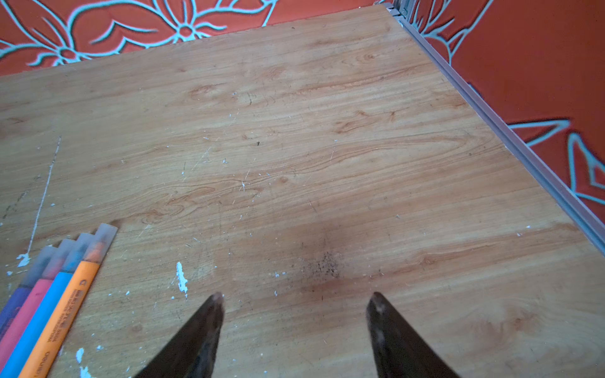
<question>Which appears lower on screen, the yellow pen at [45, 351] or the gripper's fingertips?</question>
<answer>the yellow pen at [45, 351]</answer>
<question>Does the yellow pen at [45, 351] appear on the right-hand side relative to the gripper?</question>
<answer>no</answer>
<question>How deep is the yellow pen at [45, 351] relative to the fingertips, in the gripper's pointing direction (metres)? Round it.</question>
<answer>about 0.04 metres</answer>
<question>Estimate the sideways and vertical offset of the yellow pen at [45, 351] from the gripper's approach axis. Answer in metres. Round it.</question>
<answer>left: 0.20 metres, down: 0.10 metres</answer>
